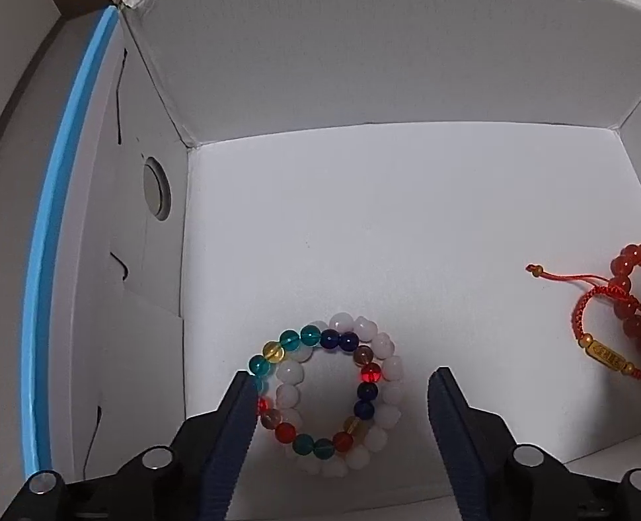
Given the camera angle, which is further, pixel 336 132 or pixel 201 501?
pixel 336 132

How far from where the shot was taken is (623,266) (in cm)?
20.1

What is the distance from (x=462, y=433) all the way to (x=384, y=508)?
0.116 metres

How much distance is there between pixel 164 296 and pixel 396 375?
119 millimetres

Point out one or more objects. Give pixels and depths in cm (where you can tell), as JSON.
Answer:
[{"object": "open white cardboard box", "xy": [398, 221], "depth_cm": 22.4}, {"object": "white bead bracelet", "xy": [388, 366]}, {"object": "multicoloured bead bracelet", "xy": [309, 340]}]

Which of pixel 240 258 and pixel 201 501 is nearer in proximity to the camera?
pixel 201 501

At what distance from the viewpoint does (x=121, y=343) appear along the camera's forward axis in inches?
5.44

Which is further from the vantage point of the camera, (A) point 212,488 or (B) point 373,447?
(B) point 373,447

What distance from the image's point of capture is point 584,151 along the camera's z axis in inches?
9.56

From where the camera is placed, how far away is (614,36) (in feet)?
0.548

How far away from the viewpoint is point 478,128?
248mm

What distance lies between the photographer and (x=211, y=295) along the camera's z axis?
0.212 metres

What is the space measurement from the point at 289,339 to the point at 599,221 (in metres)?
0.211

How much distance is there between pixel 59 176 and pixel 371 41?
159 millimetres

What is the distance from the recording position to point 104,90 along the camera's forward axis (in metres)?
0.134

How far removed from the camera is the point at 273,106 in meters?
0.225

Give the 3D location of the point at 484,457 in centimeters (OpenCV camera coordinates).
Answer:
(3.4, 4.1, 7.3)

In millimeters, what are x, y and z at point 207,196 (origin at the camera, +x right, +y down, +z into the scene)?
(-68, -39, 234)
